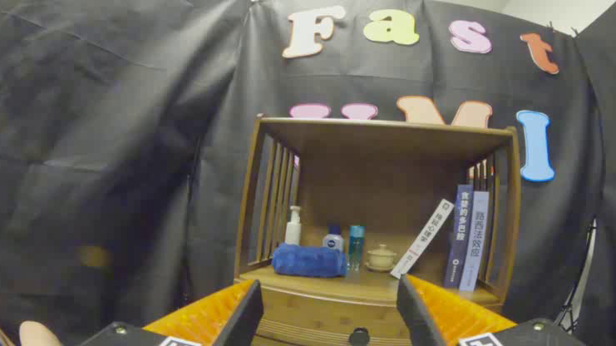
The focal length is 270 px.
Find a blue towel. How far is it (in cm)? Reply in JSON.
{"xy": [298, 260], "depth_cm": 56.9}
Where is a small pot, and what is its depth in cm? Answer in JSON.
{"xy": [380, 256], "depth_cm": 69.2}
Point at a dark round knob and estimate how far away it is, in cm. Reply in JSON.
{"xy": [362, 338], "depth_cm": 40.8}
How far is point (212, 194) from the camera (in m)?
0.855
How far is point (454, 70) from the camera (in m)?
0.934
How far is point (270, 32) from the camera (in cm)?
109.2
